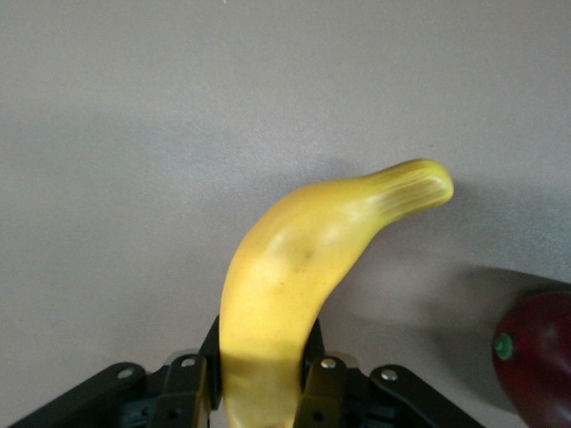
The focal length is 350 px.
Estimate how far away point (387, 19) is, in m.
0.16
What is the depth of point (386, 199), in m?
0.12
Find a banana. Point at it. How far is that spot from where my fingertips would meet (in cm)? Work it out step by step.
Where the fingertips would meet: at (266, 348), depth ≈ 16.4 cm
Banana: at (288, 263), depth ≈ 11.5 cm
Ahead = object depth − fingertip depth = 11.5 − 16.4 = -4.9 cm
Right of the fingertips ≈ 1.0 cm
Down from the fingertips ≈ -4.7 cm
Distance = √(ahead² + right² + down²) = √((-4.9)² + 1.0² + (-4.7)²) = 6.9 cm
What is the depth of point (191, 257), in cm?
18.6
